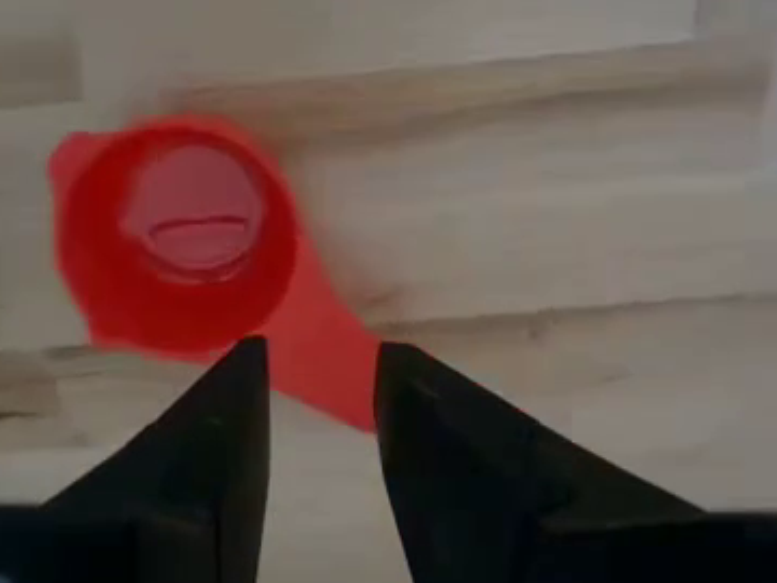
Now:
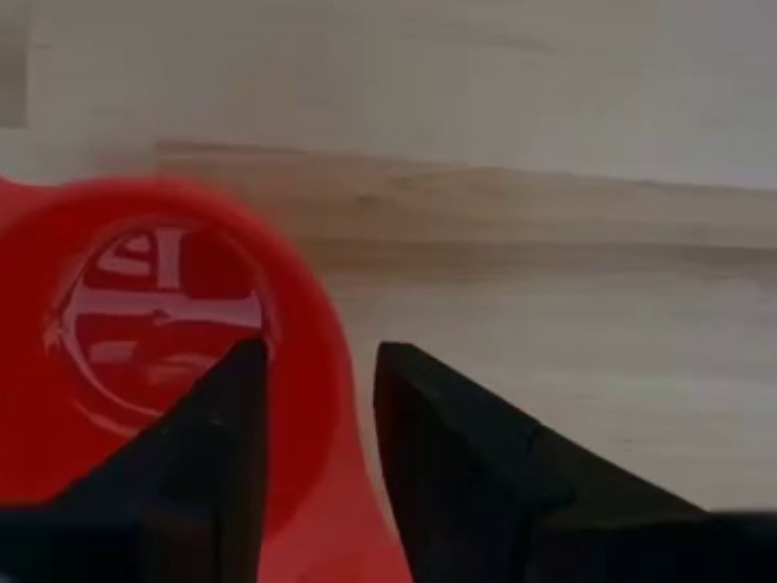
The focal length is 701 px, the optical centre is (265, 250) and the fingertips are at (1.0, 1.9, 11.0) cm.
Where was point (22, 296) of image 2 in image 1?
[108, 203]
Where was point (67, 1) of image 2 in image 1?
[95, 15]
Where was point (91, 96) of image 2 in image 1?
[121, 72]
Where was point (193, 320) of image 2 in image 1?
[210, 202]
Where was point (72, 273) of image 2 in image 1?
[134, 187]
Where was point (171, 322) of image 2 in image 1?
[198, 209]
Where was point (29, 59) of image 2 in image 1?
[80, 57]
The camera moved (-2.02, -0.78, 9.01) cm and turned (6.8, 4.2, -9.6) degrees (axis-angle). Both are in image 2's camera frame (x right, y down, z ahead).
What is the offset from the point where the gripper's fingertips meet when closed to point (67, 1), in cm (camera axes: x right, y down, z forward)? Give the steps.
In image 1: (95, 15)
Lens distortion: small
Without the rotation = (95, 15) rotated by (-6.8, -4.2, 9.6) degrees = (81, 72)
Disparity in y = 72 - 1 = 71 px
Pixels from centre = 72 - 250 = -178 px
Depth = (focal length · move down - pixels from centre · move ahead) / disparity = (701 · (-0.78) - (-178) · 9.01) / 71 = (-546.78 - (-1603.78)) / 71 = 1057 / 71 = 14.9 cm
Right of the camera = (x - centre x) · depth / focal length = (67 - 265) · 14.9 / 701 = -4.2 cm
Down from the camera = (y - centre y) · depth / focal length = (1 - 250) · 14.9 / 701 = -5.3 cm
Offset = (right, down, depth) - fingertips = (-4.2, -5.3, 14.9) - (1.0, 1.9, 11.0) = (-5.2, -7.2, 3.9) cm
Is that point where the fingertips would close? no
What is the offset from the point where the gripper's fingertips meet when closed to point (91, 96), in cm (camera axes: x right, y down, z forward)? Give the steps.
In image 1: (121, 72)
Lens distortion: small
Without the rotation = (121, 72) rotated by (-6.8, -4.2, 9.6) degrees = (96, 130)
Disparity in y = 130 - 96 = 34 px
Pixels from centre = 130 - 250 = -120 px
Depth = (focal length · move down - pixels from centre · move ahead) / disparity = (701 · (-0.78) - (-120) · 9.01) / 34 = (-546.78 - (-1081.2)) / 34 = 534.42 / 34 = 15.7 cm
Right of the camera = (x - centre x) · depth / focal length = (91 - 265) · 15.7 / 701 = -3.9 cm
Down from the camera = (y - centre y) · depth / focal length = (96 - 250) · 15.7 / 701 = -3.4 cm
Offset = (right, down, depth) - fingertips = (-3.9, -3.4, 15.7) - (1.0, 1.9, 11.0) = (-4.9, -5.3, 4.7) cm
Is that point where the fingertips would close? no
